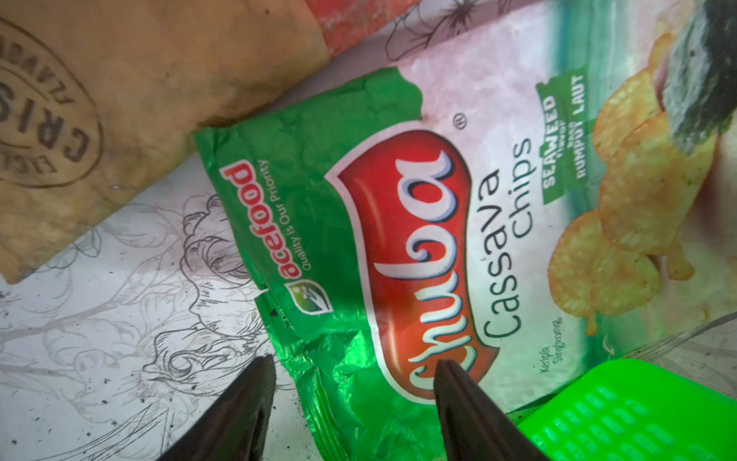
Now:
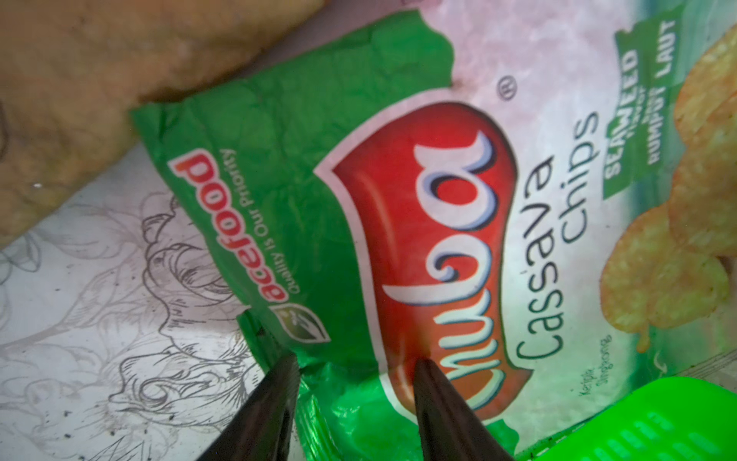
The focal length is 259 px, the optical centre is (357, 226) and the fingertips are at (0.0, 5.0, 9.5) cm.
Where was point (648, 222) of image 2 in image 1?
[583, 223]
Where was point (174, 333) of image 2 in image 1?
[202, 311]
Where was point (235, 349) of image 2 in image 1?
[250, 327]
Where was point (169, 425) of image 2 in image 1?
[191, 394]
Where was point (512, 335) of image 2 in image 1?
[479, 315]
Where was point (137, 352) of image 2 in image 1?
[170, 328]
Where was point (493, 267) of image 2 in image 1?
[458, 253]
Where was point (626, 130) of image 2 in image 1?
[555, 152]
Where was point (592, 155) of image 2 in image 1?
[530, 170]
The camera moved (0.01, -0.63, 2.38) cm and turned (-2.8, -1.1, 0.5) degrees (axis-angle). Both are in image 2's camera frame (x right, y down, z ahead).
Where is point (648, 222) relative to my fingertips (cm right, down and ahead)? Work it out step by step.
Same point in image 1: (583, 223)
Lens distortion: small
Without the rotation = (583, 223) rotated by (2.8, 1.1, -0.5) degrees = (592, 208)
Parallax in x = 592 - 648 = -56 px
Pixels from centre = 592 - 357 = 235 px
Depth = (focal length * move right - pixels from centre * move ahead) / parallax = (259 * 0.01 - 235 * 2.38) / (-56) = (2.59 - 559.3) / (-56) = -556.71 / (-56) = 9.9 cm
Right of the camera = (x - centre x) * depth / focal length = (648 - 357) * 9.9 / 259 = 11.1 cm
Down from the camera = (y - centre y) * depth / focal length = (222 - 226) * 9.9 / 259 = -0.2 cm
Offset = (right, down, depth) - fingertips = (11.1, -0.2, 9.9) - (0.0, 5.0, 9.5) = (11.1, -5.2, 0.4) cm
Between the fingers? no
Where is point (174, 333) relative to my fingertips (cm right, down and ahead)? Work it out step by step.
Same point in image 1: (202, 311)
Lens distortion: small
Without the rotation = (202, 311) rotated by (2.8, 1.1, -0.5) degrees = (212, 298)
Parallax in x = 212 - 174 = 38 px
Pixels from centre = 212 - 357 = -145 px
Depth = (focal length * move right - pixels from centre * move ahead) / parallax = (259 * 0.01 - (-145) * 2.38) / 38 = (2.59 - (-345.1)) / 38 = 347.69 / 38 = 9.1 cm
Right of the camera: about -6.4 cm
Down from the camera: about 3.6 cm
Offset = (right, down, depth) - fingertips = (-6.4, 3.6, 9.1) - (0.0, 5.0, 9.5) = (-6.4, -1.4, -0.4) cm
Between the fingers? no
